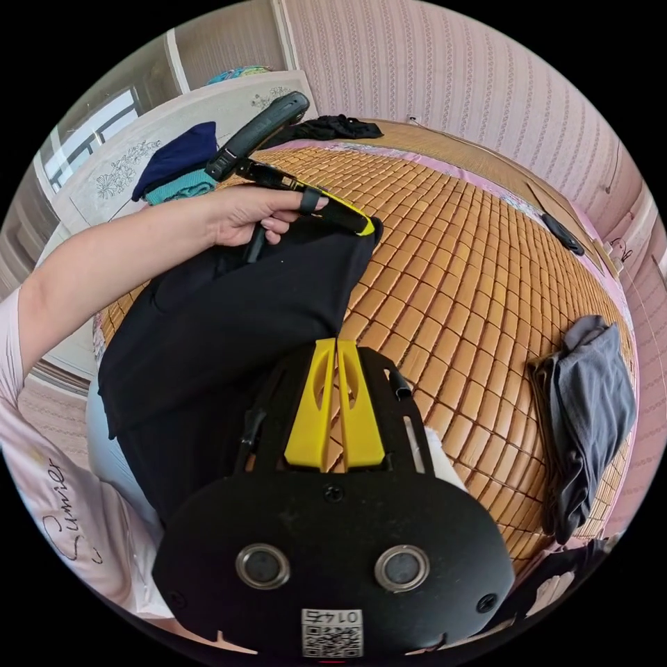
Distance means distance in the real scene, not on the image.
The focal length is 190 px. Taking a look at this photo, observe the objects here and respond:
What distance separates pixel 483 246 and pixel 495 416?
0.913ft

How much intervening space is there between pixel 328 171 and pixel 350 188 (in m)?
0.146

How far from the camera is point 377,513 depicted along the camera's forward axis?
3.8 cm

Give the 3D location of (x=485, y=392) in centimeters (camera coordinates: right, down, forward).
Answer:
(16.7, 5.9, 17.5)

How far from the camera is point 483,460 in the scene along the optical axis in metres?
0.146

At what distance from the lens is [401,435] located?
6.3cm

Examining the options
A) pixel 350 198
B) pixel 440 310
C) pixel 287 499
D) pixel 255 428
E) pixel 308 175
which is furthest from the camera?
pixel 308 175

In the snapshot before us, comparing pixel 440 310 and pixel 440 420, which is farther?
pixel 440 310

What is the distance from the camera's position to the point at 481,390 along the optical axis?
17.6cm

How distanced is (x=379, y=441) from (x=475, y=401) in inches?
6.97

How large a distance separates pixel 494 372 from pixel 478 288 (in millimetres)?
122

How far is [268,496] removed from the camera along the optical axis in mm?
41

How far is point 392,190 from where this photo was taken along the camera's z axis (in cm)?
34.0

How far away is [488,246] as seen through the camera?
0.261 metres

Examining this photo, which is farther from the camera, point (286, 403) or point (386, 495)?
point (286, 403)

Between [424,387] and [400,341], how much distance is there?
0.055m

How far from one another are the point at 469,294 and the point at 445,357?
0.105 meters

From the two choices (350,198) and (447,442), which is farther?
(350,198)

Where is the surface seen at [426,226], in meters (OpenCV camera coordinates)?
(0.157, -0.195, 0.282)

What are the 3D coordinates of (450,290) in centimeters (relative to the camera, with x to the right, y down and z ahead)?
(15.3, -6.6, 22.9)

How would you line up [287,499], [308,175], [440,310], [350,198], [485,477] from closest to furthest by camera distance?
[287,499] < [485,477] < [440,310] < [350,198] < [308,175]

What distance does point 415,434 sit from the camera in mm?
64

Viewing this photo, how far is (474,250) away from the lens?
25.9 centimetres
